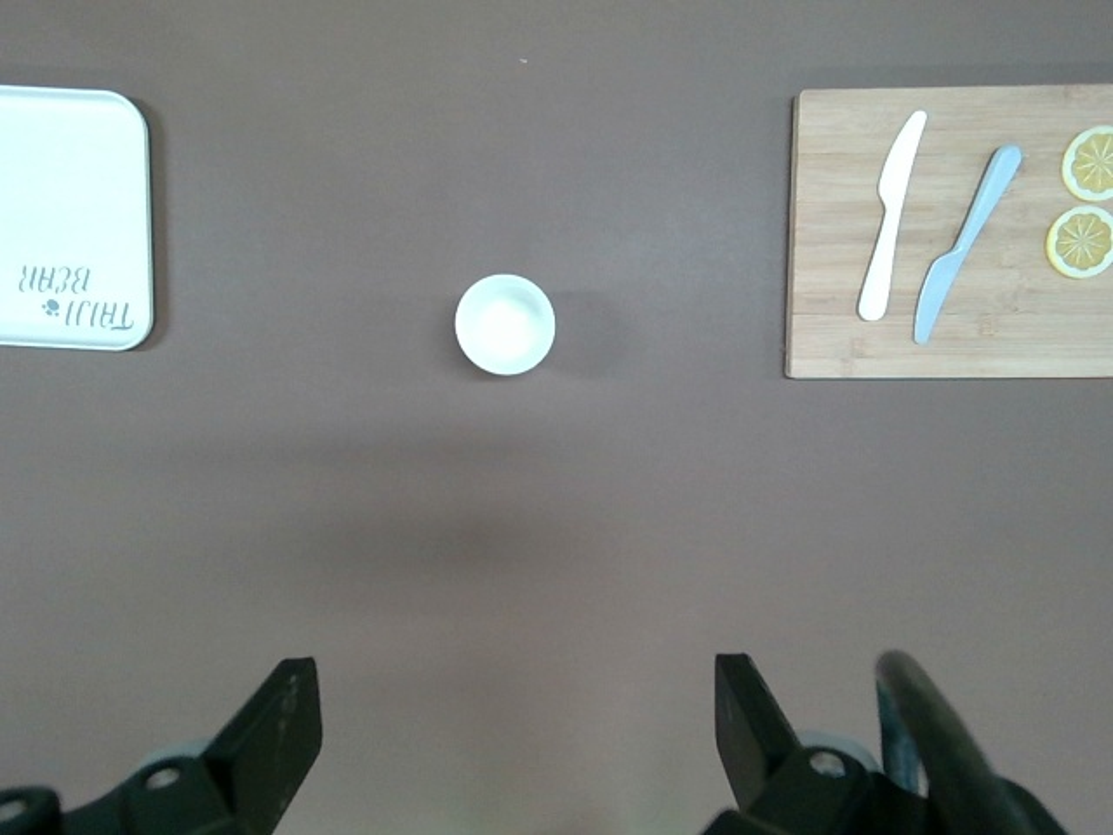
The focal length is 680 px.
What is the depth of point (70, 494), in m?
0.62
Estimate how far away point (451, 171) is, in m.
0.58
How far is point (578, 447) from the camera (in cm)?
60.8
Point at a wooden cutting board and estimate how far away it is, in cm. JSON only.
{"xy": [1014, 320], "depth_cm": 57.2}
